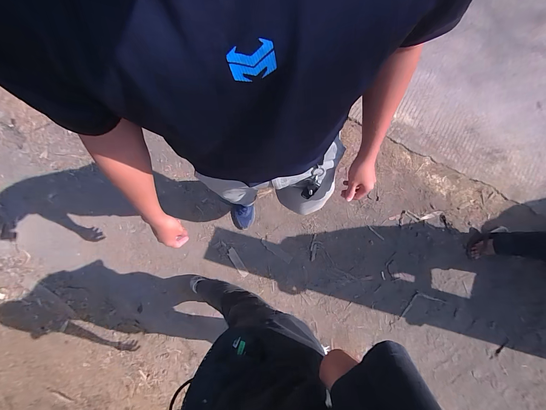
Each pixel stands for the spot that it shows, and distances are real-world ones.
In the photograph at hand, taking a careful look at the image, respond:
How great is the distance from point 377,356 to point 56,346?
2.049 metres

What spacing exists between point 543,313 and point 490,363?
40.6 centimetres

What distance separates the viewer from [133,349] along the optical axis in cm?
152.8

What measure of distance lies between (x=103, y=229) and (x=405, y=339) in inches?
70.43

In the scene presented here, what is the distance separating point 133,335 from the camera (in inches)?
59.85

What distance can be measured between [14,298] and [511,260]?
294.7cm

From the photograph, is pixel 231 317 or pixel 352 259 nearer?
pixel 231 317

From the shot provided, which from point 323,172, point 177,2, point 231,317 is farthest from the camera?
point 231,317

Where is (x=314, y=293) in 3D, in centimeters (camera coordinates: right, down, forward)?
(23.4, 50.1, 142.3)

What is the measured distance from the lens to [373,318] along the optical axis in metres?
1.398

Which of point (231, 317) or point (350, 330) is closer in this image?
point (231, 317)

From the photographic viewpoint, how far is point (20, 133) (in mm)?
1400

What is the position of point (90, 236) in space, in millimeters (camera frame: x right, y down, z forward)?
(-1030, 176, 1420)

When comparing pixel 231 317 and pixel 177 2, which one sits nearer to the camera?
pixel 177 2

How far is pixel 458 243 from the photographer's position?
1.442m

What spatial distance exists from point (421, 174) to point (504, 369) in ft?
3.736

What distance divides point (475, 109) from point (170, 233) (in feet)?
6.168

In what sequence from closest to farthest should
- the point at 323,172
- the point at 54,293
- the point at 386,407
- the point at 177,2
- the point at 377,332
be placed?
the point at 177,2, the point at 386,407, the point at 323,172, the point at 377,332, the point at 54,293

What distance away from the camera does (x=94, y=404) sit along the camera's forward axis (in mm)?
1609

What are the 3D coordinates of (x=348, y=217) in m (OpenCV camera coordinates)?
(0.439, 0.074, 1.467)

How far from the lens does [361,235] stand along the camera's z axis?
1452mm

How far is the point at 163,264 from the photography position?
141.6 centimetres

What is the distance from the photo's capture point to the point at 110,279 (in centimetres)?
144.8
